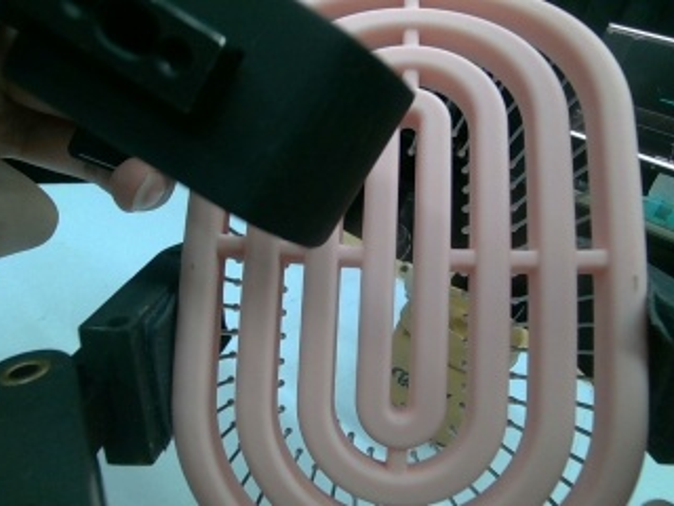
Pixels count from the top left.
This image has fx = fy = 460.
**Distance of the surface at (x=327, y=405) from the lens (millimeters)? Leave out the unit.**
79

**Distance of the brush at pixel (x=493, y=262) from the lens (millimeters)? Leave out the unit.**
77

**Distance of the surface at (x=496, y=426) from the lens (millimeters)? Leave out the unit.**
75

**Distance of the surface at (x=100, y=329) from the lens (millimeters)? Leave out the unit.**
69

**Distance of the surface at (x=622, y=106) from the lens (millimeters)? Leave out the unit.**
79

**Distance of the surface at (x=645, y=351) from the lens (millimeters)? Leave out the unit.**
72

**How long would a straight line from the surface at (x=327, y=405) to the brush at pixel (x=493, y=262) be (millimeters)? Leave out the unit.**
38

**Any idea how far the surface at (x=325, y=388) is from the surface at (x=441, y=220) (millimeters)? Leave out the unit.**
36

